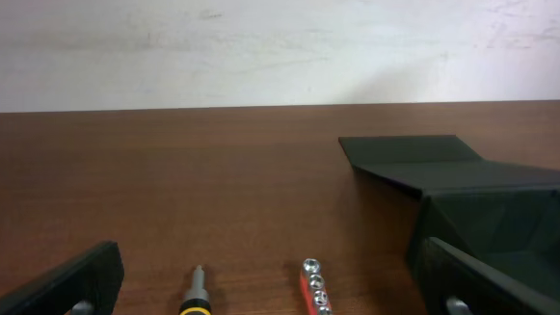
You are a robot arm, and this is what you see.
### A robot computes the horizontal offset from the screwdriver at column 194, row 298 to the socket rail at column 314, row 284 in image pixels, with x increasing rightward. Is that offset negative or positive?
Positive.

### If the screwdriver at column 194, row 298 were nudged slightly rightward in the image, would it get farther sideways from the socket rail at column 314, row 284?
No.

